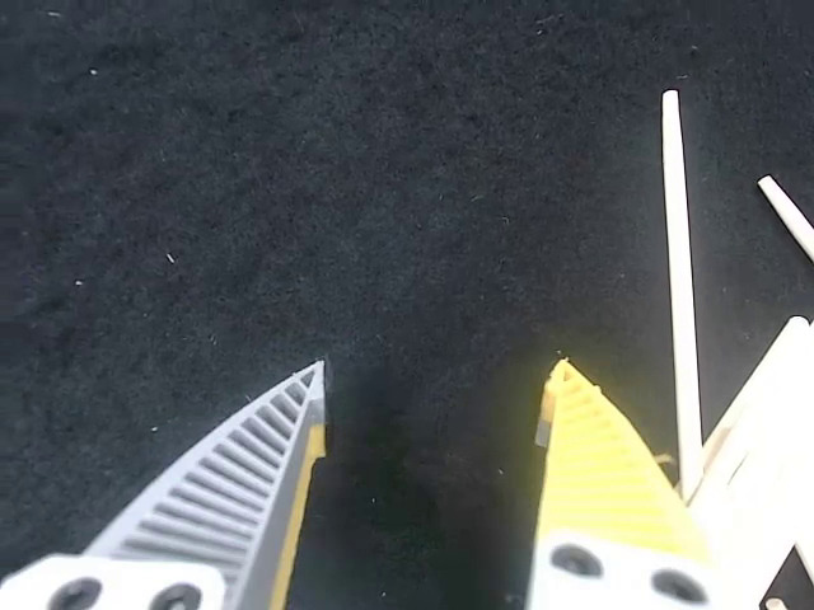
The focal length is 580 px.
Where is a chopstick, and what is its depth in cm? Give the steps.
Location: (681, 280)
Edge pixels: (671, 90), (693, 495)
Size in pixels = √((693 − 671)² + (495 − 90)²) = 406 px
Physical size ≈ 12.7 cm
Distance = focal length × physical size / size in pixels = 580 × 12.7 / 406 = 18.1 cm
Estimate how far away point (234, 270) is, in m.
0.153
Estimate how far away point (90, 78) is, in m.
0.157
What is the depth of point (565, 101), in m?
0.183
